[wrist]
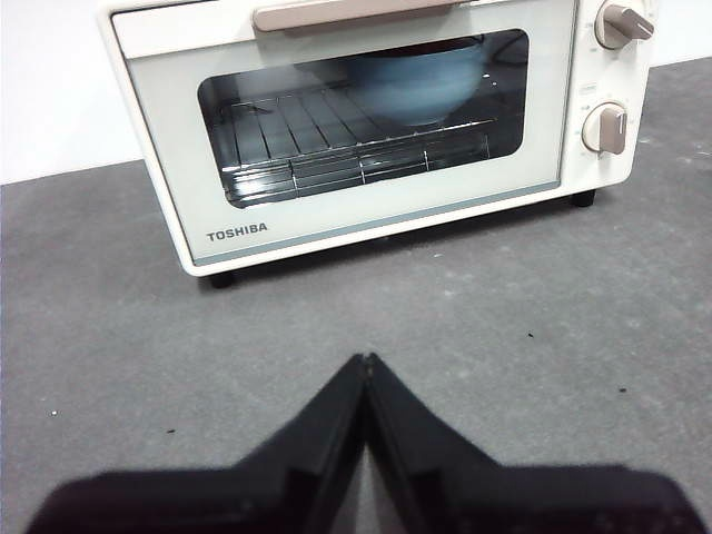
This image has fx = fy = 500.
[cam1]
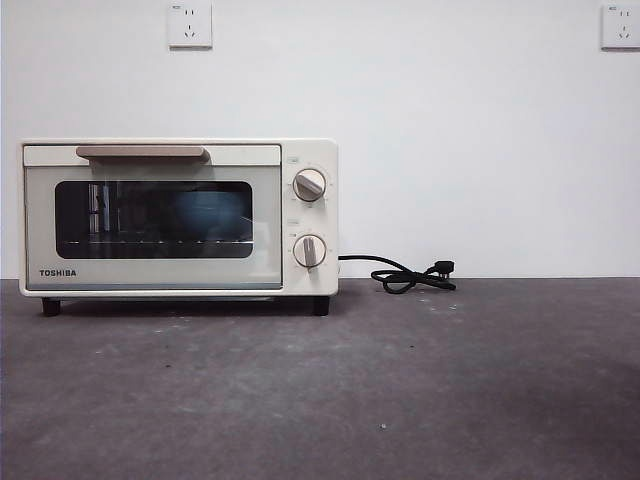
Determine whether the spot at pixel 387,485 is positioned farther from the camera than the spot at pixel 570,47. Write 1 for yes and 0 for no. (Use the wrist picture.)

0

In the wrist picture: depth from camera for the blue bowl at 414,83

Maybe 343 millimeters.

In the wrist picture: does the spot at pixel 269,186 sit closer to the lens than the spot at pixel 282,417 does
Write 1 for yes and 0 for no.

0

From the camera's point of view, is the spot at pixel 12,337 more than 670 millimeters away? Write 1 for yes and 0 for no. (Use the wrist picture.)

0

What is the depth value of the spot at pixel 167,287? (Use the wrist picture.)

Approximately 414 millimeters.

